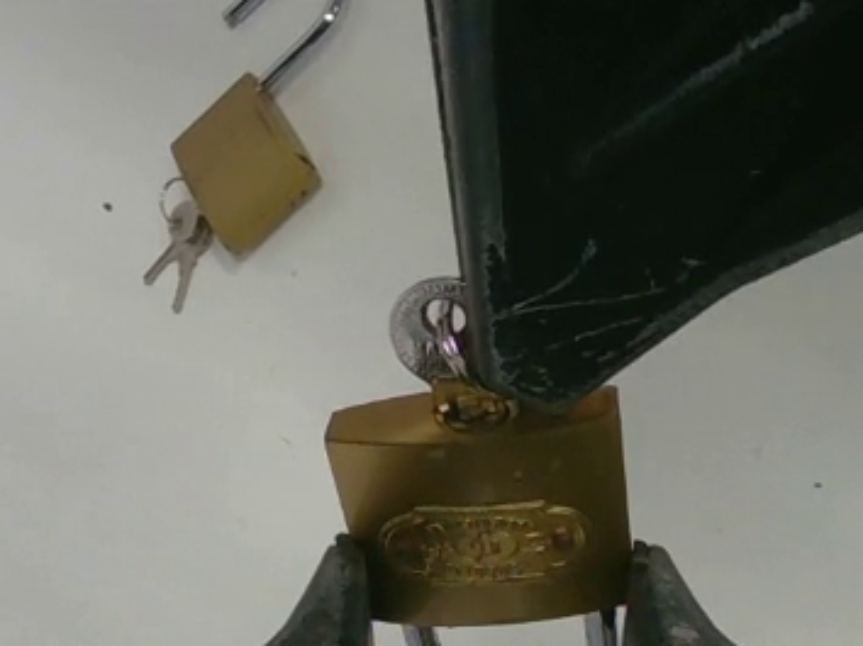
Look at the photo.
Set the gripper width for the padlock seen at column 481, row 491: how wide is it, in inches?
1.5 inches wide.
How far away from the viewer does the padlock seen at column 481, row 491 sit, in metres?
I'd estimate 0.135 metres.
